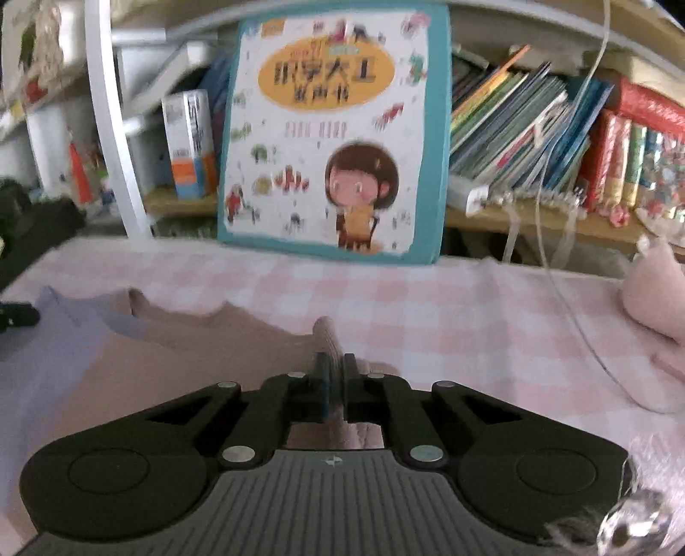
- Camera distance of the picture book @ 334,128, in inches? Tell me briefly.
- The depth is 11.3 inches.
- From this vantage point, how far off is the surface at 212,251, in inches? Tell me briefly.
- The camera is 13.9 inches from the surface at 212,251.
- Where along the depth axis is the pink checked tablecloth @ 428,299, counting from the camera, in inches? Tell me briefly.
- Somewhere near 10.1 inches.
